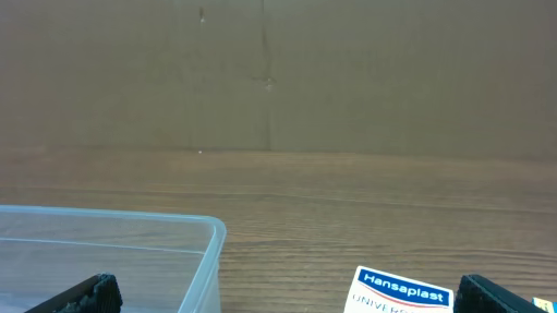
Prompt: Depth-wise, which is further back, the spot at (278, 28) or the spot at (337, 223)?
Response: the spot at (278, 28)

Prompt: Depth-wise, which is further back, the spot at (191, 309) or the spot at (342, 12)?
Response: the spot at (342, 12)

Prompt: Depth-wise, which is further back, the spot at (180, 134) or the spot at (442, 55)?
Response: the spot at (180, 134)

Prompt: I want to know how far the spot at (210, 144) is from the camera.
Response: around 65.7 centimeters

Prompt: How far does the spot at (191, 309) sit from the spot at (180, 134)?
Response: around 49.5 centimeters

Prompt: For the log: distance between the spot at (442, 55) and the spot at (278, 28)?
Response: around 25.6 centimeters

